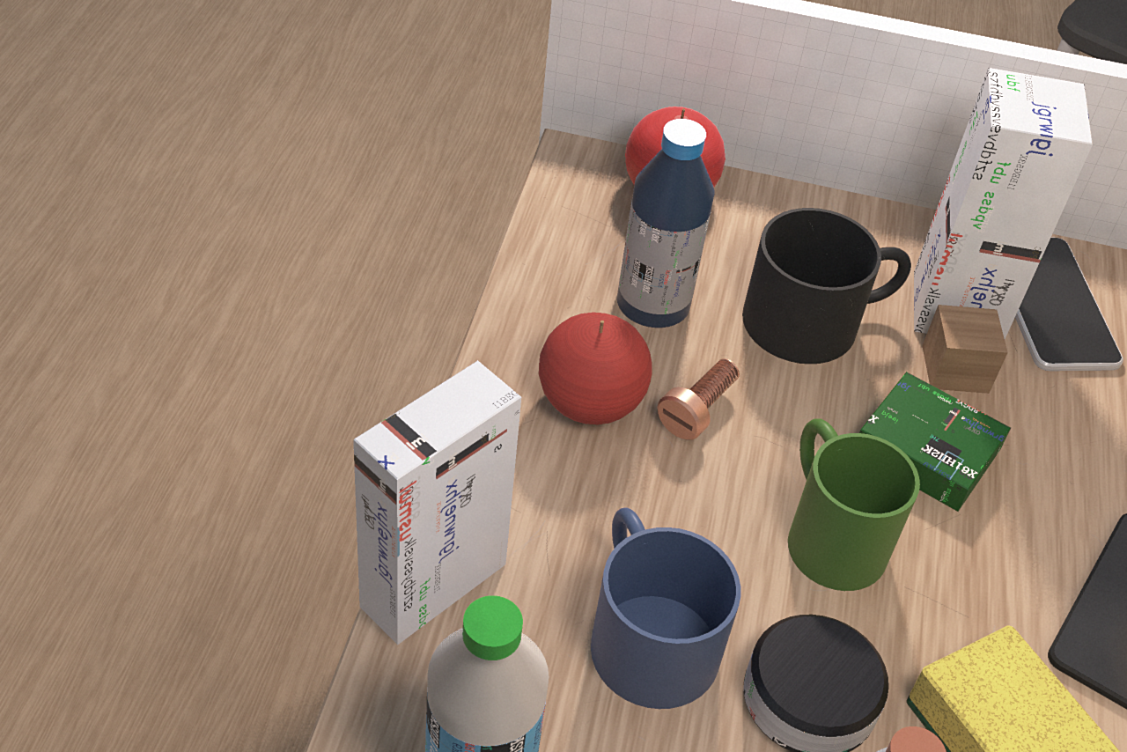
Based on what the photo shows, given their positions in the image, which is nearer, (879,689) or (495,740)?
(495,740)

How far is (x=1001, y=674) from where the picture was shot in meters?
0.874

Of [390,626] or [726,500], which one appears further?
[726,500]

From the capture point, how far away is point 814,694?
0.860m

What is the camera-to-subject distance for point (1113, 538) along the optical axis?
3.264 feet

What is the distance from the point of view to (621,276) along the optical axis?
1.103 meters

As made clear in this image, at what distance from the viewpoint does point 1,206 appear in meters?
2.142

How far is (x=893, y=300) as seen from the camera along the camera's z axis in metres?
1.152

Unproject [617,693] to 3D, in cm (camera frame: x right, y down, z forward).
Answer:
(3.4, 19.7, 88.7)

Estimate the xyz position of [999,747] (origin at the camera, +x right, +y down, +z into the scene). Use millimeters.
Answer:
(257, 218, 840)

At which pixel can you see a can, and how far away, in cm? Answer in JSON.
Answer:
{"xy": [815, 684], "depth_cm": 86.5}

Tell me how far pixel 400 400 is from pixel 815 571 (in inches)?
42.42

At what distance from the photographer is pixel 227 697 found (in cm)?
162.7

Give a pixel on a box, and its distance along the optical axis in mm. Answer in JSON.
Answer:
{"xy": [939, 438], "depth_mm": 1020}

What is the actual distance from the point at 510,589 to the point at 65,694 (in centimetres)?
88.7

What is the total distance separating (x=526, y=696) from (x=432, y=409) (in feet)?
0.566

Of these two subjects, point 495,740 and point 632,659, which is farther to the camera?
point 632,659

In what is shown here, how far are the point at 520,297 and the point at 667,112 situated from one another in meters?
0.202

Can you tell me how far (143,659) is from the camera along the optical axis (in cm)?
165.0
